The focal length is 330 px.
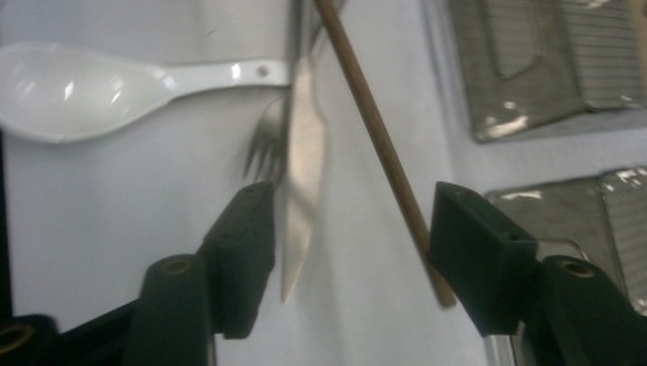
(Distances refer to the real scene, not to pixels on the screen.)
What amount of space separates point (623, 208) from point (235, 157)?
34.0 centimetres

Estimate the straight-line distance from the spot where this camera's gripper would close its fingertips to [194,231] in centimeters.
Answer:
9.3

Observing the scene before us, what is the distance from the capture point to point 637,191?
0.305 metres

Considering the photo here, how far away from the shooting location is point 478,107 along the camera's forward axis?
0.755 ft

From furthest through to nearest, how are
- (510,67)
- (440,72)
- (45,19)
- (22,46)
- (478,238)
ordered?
(440,72), (510,67), (45,19), (22,46), (478,238)

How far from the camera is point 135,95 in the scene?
0.154 metres

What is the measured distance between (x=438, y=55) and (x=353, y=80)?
2.99 inches

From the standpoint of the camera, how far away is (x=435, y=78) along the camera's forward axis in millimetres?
236

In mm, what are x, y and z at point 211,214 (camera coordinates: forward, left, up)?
(170, 57, -16)

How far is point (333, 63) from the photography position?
208mm

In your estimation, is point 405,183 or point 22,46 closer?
point 22,46

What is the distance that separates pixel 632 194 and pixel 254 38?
1.166ft

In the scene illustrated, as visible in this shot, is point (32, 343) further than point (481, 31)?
No

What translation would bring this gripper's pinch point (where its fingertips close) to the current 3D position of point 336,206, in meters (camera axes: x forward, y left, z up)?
(0.084, 0.001, -0.007)

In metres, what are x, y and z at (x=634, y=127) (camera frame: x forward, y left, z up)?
(0.304, -0.287, 0.052)

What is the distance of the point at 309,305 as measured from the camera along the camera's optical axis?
0.183 meters

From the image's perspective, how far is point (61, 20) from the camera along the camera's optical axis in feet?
0.517

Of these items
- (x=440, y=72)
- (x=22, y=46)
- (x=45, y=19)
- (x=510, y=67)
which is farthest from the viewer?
(x=440, y=72)

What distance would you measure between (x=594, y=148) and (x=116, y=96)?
1.185 feet

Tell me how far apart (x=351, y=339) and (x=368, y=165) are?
0.103 metres

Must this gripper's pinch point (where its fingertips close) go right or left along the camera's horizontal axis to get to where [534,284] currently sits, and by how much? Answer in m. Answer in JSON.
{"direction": "right", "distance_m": 0.035}

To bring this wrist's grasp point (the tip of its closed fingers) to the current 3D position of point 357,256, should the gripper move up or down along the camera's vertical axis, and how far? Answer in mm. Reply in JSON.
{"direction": "down", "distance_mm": 37}

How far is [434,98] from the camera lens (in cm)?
23.3

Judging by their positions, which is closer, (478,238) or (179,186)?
(478,238)

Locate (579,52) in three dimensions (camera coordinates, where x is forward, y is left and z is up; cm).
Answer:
(29.9, -23.3, 11.9)

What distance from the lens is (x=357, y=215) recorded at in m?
0.200

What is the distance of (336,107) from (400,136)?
0.048 metres
